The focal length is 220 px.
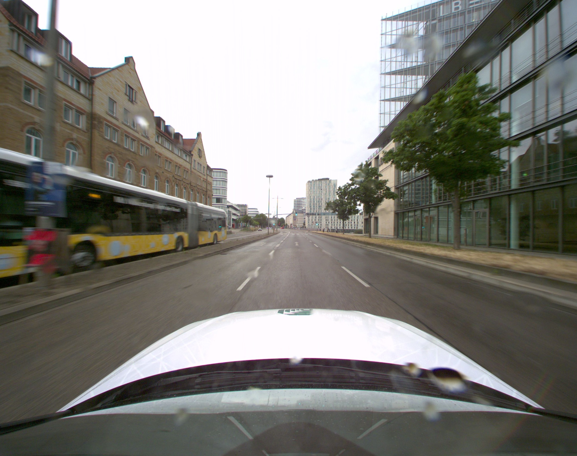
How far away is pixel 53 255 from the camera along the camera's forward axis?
4.75 metres

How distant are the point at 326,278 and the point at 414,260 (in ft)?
16.6

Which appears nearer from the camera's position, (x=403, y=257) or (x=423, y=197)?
(x=403, y=257)

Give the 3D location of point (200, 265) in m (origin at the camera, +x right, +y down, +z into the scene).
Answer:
(-3.77, 1.57, 8.88)

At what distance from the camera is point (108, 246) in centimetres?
803

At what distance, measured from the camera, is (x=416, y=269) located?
311 inches

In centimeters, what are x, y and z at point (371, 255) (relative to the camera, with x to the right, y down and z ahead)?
(443, 157, 1211)

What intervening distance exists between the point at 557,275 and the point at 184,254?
13029 millimetres

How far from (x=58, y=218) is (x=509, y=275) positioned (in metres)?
11.3

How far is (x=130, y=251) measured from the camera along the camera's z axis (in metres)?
9.02

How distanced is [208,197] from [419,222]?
4480 cm

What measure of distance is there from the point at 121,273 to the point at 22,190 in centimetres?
300

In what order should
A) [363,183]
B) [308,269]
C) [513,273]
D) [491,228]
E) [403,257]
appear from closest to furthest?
[513,273], [308,269], [403,257], [491,228], [363,183]

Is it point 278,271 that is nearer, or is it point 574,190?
point 278,271

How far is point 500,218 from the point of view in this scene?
19.9 meters

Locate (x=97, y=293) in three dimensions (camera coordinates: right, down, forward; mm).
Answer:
(-4508, 1523, 4987)

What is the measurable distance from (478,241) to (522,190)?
25.2 ft

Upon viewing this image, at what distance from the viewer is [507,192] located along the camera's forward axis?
15.2m

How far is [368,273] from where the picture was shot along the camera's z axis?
7199 mm

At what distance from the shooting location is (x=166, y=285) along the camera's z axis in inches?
228

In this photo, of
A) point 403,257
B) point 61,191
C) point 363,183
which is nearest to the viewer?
point 61,191

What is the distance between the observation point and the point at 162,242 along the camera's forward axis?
11188mm

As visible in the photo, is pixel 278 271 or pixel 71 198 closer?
pixel 71 198
